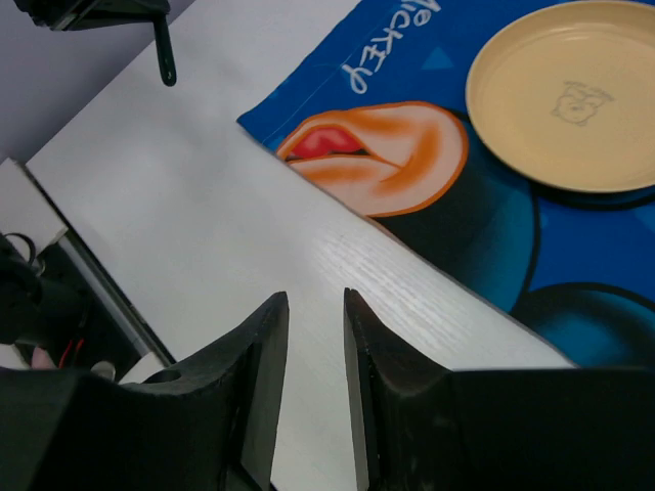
Along the camera's viewing axis, the plate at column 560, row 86 is 36.5 centimeters out.
Relative to the gripper, the plate is on the right.
